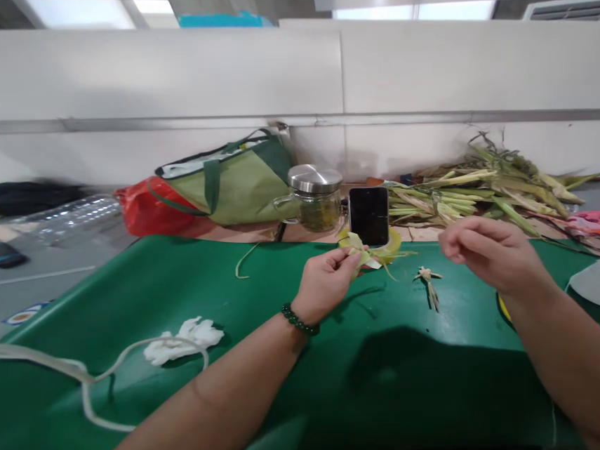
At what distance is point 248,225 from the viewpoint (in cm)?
62.2

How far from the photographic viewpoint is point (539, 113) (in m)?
0.437

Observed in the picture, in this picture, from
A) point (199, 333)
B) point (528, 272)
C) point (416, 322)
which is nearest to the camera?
point (528, 272)

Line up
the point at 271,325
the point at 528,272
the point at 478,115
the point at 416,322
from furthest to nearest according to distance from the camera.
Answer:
the point at 478,115 > the point at 416,322 > the point at 271,325 > the point at 528,272

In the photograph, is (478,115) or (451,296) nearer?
(451,296)

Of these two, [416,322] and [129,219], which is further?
[129,219]

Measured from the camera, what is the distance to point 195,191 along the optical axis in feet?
1.507

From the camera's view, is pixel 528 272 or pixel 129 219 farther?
pixel 129 219

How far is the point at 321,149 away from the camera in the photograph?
24.77 inches

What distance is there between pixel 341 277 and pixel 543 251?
0.475 metres

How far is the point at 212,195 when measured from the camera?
18.04 inches

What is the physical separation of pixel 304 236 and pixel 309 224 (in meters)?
0.039

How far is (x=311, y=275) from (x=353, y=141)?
541 mm

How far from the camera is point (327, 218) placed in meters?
0.491

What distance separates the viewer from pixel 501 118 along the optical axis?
0.460 meters

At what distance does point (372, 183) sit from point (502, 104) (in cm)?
44.2

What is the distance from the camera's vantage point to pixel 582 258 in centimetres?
33.0

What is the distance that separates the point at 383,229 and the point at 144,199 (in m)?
0.570

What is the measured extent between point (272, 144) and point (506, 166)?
605 millimetres

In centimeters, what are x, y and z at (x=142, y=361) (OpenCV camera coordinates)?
(-18.7, 22.3, 33.7)

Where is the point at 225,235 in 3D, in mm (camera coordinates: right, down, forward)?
(-169, 32, 585)

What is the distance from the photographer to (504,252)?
0.152 m

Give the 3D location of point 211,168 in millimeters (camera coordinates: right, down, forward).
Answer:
(-149, -133, 425)
